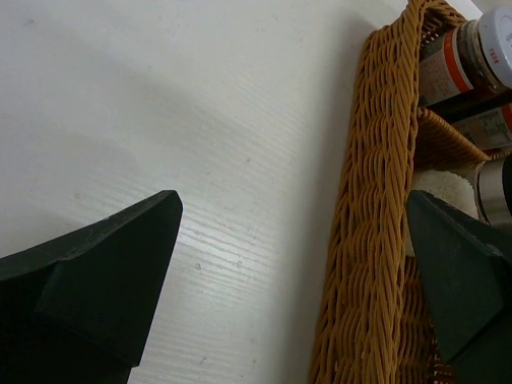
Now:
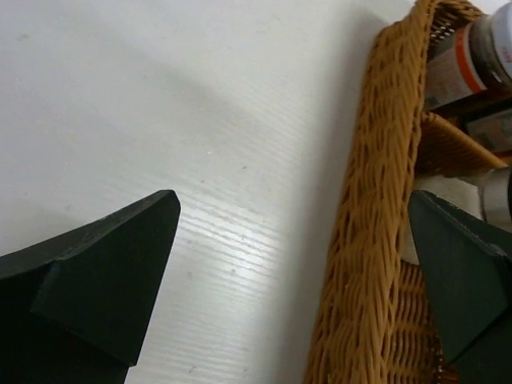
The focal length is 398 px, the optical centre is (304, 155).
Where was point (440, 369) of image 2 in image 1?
[436, 357]
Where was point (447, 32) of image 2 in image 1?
[432, 36]
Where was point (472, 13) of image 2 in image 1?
[456, 19]
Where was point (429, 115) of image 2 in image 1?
[424, 111]
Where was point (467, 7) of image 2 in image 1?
[452, 13]
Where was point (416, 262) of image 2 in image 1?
[414, 256]
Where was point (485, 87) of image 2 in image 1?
[472, 87]
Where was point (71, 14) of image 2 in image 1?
[77, 1]
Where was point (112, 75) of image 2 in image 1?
[118, 64]
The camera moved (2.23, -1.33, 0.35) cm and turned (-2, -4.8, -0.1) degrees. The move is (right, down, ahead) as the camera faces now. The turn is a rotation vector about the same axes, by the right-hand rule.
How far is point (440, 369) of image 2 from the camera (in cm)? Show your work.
Same point in image 1: (436, 357)
Lens distortion: small
Without the rotation = (436, 357) rotated by (2, 4.8, 0.1) degrees = (471, 346)
Parallax in x = 471 - 440 = 31 px
Pixels from centre = 471 - 304 = 167 px
Depth = (focal length · move right - pixels from centre · move ahead) / parallax = (398 · 2.23 - 167 · 0.35) / 31 = (887.54 - 58.45) / 31 = 829.09 / 31 = 26.7 cm
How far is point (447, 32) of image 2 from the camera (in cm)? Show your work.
Same point in image 1: (432, 36)
Lens distortion: small
Without the rotation = (432, 36) rotated by (2, 4.8, 0.1) degrees = (472, 17)
Parallax in x = 472 - 447 = 25 px
Pixels from centre = 472 - 304 = 168 px
Depth = (focal length · move right - pixels from centre · move ahead) / parallax = (398 · 2.23 - 168 · 0.35) / 25 = (887.54 - 58.8) / 25 = 828.74 / 25 = 33.1 cm
